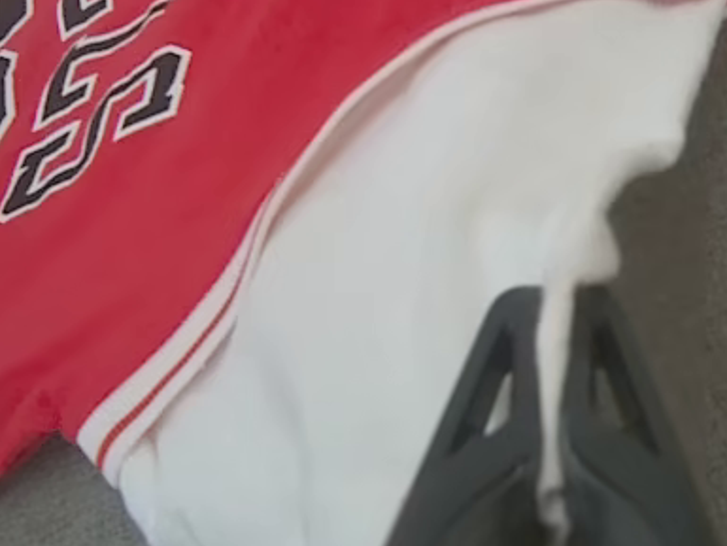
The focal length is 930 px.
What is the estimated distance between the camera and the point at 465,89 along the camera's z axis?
0.506 feet

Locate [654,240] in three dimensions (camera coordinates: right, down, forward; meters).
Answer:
(0.051, -0.005, 0.159)

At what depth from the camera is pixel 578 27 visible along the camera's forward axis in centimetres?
15.3

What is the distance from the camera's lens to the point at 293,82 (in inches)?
7.60

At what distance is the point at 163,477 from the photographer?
170mm

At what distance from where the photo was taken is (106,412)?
18.6cm

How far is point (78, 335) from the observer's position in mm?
200

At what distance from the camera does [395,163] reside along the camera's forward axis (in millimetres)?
158

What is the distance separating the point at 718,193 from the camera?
6.09 inches

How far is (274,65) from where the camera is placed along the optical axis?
19.6cm
